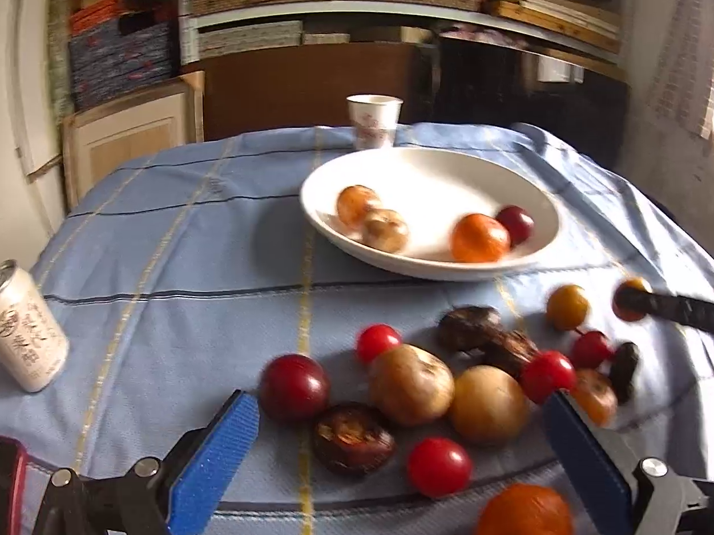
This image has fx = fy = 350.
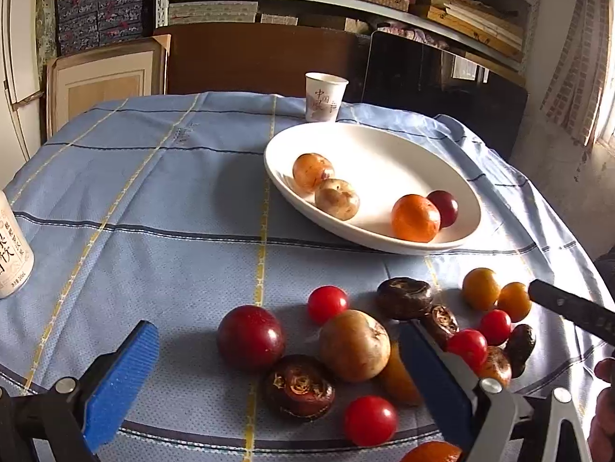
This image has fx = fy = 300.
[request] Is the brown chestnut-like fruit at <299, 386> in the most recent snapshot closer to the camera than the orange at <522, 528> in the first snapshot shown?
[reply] Nope
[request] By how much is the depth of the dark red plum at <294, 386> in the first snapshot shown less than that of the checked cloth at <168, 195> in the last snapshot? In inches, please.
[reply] 4.9 in
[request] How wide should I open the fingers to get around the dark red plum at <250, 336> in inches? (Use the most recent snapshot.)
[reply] 1.5 in
